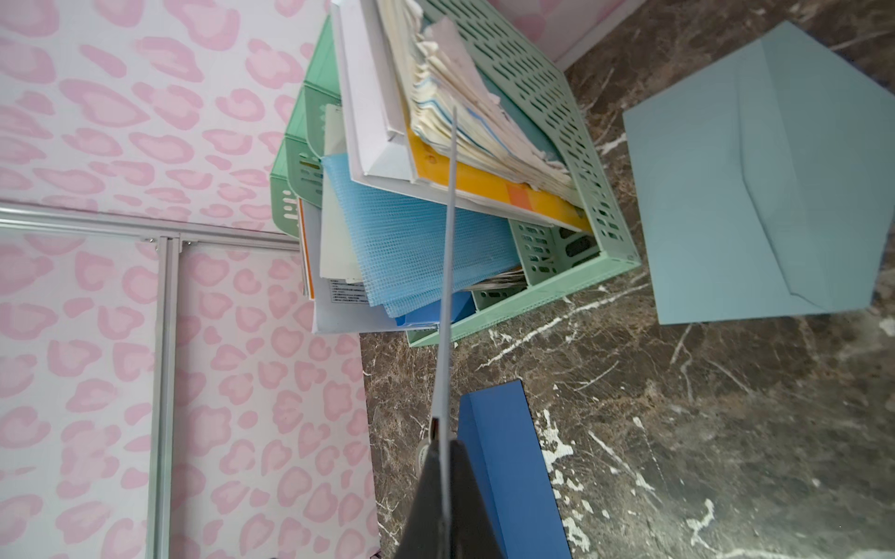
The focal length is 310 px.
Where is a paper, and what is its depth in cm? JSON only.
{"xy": [762, 146], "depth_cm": 26.5}
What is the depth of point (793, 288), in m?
0.250
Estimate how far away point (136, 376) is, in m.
0.578
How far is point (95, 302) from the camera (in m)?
0.567
